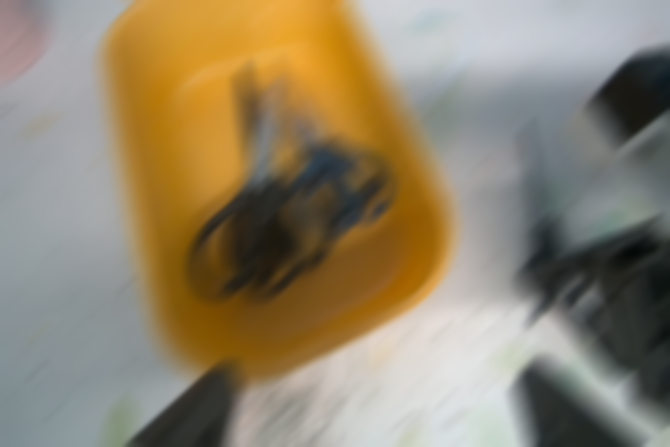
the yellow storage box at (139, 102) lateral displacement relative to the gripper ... left 0.157 m
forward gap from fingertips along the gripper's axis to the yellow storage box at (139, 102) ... 0.140 m
